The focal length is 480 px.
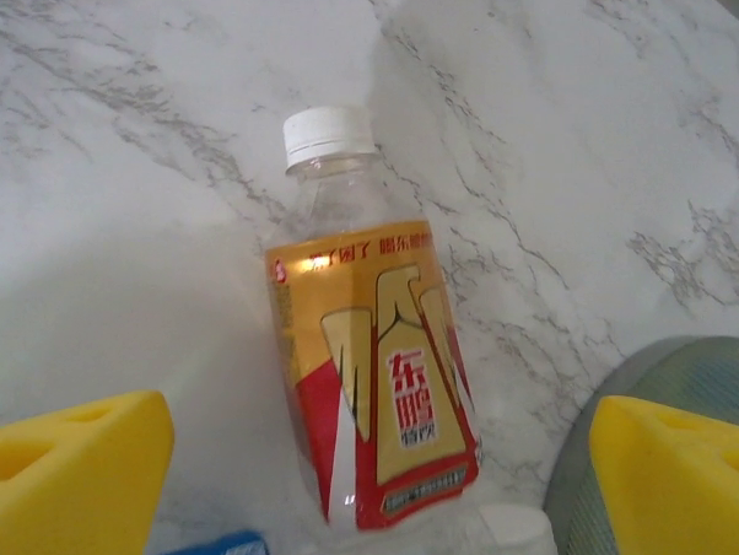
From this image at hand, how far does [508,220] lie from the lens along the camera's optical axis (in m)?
0.228

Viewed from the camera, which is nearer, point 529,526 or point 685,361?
point 529,526

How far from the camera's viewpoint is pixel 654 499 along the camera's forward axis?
0.245 feet

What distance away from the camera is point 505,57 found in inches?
8.99

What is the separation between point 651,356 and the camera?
247mm

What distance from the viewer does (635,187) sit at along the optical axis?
259mm

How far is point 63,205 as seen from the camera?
0.531 feet

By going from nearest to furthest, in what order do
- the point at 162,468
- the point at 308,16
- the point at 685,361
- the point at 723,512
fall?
the point at 723,512
the point at 162,468
the point at 308,16
the point at 685,361

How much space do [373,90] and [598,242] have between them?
141 millimetres

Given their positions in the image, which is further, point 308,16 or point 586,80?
point 586,80

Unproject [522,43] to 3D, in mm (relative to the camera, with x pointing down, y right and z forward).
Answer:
(-115, 75, 232)

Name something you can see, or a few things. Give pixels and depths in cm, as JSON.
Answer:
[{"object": "orange-labelled bottle", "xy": [376, 394], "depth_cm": 14.1}]

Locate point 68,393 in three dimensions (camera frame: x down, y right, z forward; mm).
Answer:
(39, -101, 162)

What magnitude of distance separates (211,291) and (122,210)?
0.137 ft

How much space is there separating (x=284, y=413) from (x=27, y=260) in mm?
103

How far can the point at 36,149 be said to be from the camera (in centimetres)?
15.9

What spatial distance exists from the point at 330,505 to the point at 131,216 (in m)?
0.118

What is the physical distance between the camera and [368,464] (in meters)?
0.141
